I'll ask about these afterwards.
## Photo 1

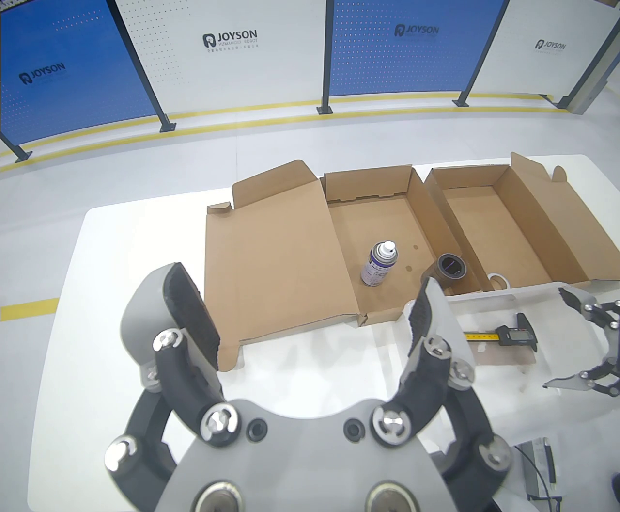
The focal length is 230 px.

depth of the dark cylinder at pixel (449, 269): 41.1 centimetres
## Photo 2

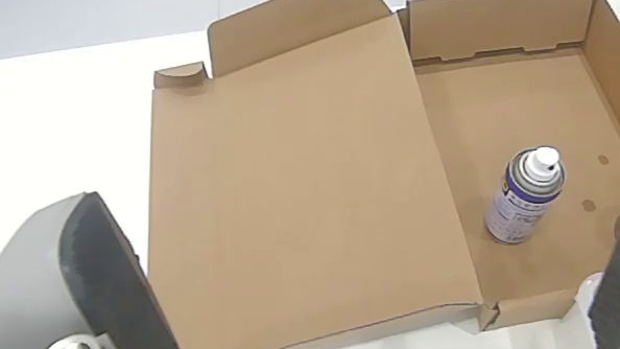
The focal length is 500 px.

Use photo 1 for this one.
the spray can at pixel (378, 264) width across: 4.2 centimetres
